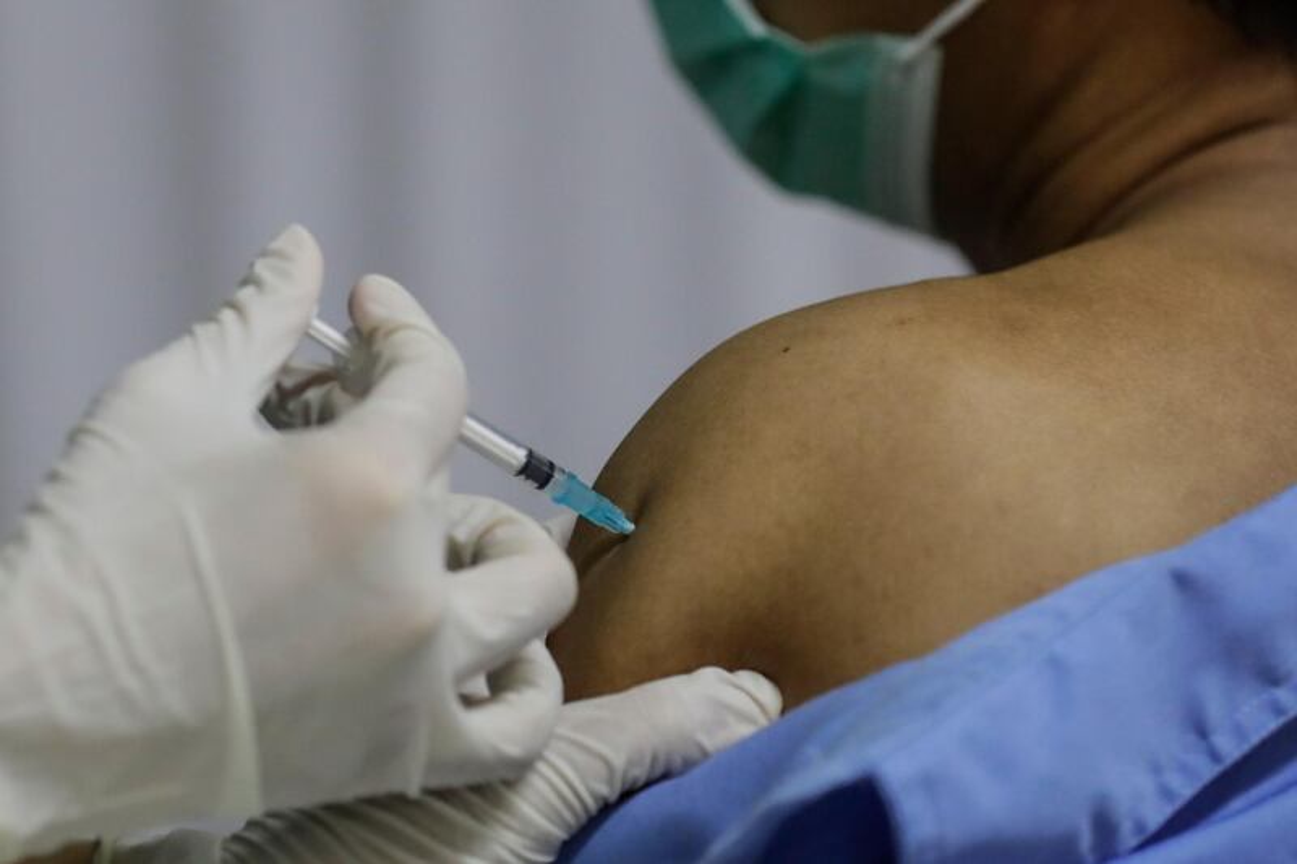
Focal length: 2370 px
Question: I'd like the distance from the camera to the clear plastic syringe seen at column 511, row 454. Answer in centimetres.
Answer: ~53.6 centimeters

